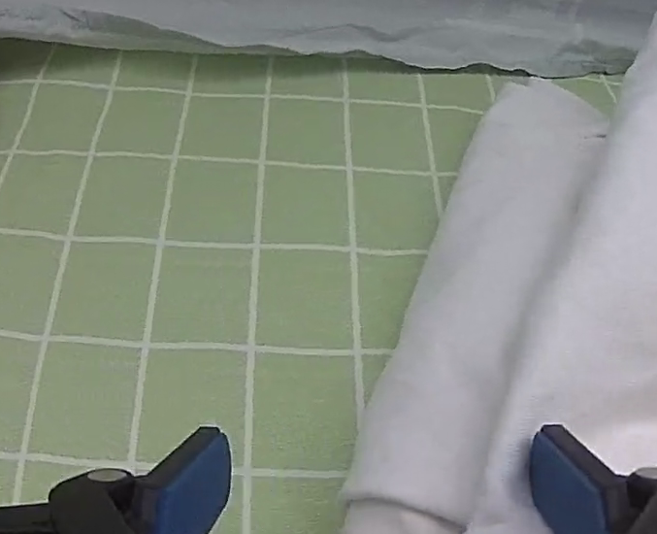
[request] Range to the green checked sheet near [184, 265]? Measure in cm. Tell me briefly.
[reply] 27.7 cm or so.
[request] what is distance of the point at [389, 200] to the camera
Measure in cm. Tell me briefly.
[reply] Close to 30.9 cm.
[request] From this vantage point, how far off is the point at [271, 317]? Measure in cm. Tell me briefly.
[reply] Maybe 26.7 cm.
[request] Based on this photo, what's the distance between the green checked sheet near [184, 265] and the point at [271, 317]? Measure in cm. Tell me briefly.
[reply] Best guess: 4.0 cm.
[request] Please compute the straight-line distance between the point at [369, 131] and the point at [389, 200]. Measure in cm. Tell me briefly.
[reply] Roughly 4.4 cm in a straight line.
[request] Work out how far the point at [263, 130] is from the point at [52, 424]. Measure in cm. Tell me briefly.
[reply] About 16.4 cm.
[request] In terms of distance from the camera, does the point at [263, 130] exceed the point at [52, 424]? Reply YES or NO.
[reply] YES
[request] What depth would a depth sensor at the camera report for the point at [369, 131]? Measure in cm. Tell me briefly.
[reply] The depth is 33.6 cm.
